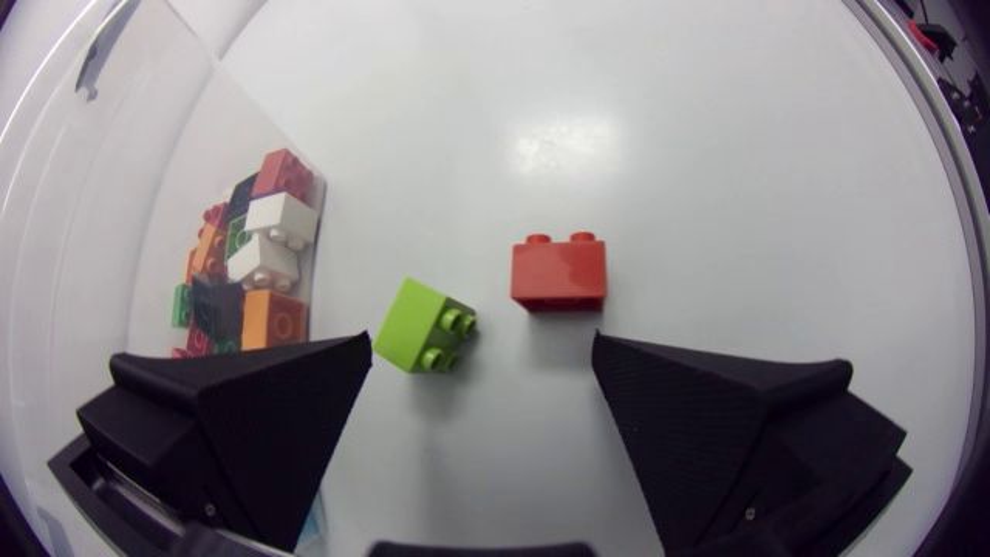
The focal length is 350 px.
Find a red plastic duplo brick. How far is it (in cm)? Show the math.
Location: (557, 274)
Endpoints: (511, 272), (605, 272)
Span in the image = 605 - 511 = 94 px
Real span ≈ 3.2 cm
Distance from the camera = focal length × real span / span in the image = 350 × 3.2 / 94 = 11.9 cm
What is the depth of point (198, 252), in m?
0.108
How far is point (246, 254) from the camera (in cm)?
13.6
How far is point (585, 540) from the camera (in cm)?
10.4
